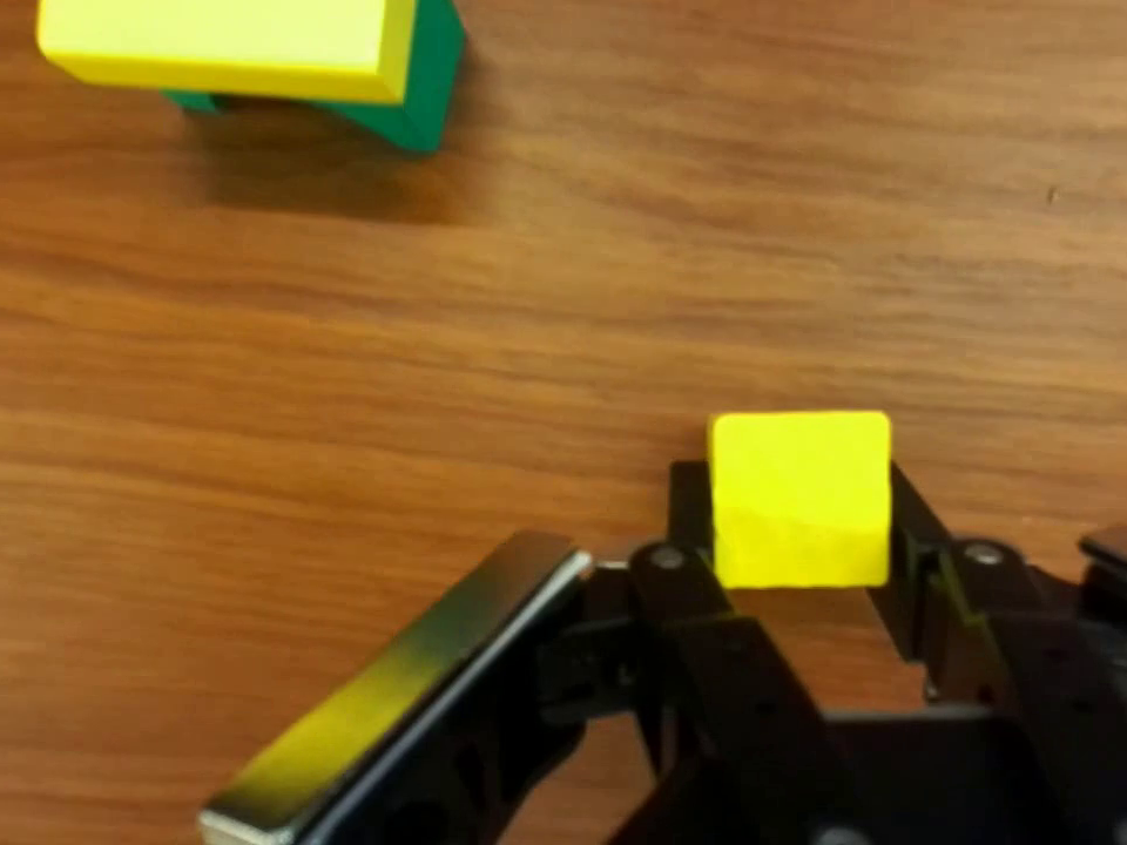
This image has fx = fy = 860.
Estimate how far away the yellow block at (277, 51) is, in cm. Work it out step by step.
Actual size ≈ 6.5 cm
Edge pixels: (42, 51), (410, 51)
Size in pixels = 410 − 42 = 368 px
Depth = focal length × actual size ÷ size in pixels = 860 × 6.5 ÷ 368 = 15.2 cm
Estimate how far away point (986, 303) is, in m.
0.191
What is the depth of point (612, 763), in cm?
19.1
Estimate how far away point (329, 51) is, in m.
0.152
